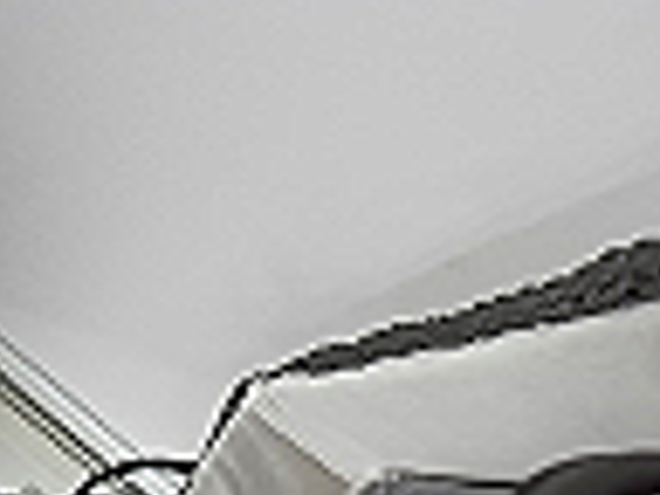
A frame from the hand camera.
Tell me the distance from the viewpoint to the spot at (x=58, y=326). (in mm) The spot at (x=58, y=326) is at a depth of 1101 millimetres.
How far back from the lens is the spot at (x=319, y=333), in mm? In camera coordinates, the spot at (x=319, y=333) has a depth of 622 millimetres.
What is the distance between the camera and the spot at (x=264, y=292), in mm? The depth of the spot at (x=264, y=292) is 633 millimetres.
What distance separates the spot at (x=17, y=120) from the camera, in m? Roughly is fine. In camera coordinates, the spot at (x=17, y=120) has a depth of 0.71 metres.
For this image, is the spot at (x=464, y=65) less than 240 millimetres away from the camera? no
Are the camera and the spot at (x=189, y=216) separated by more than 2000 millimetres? no
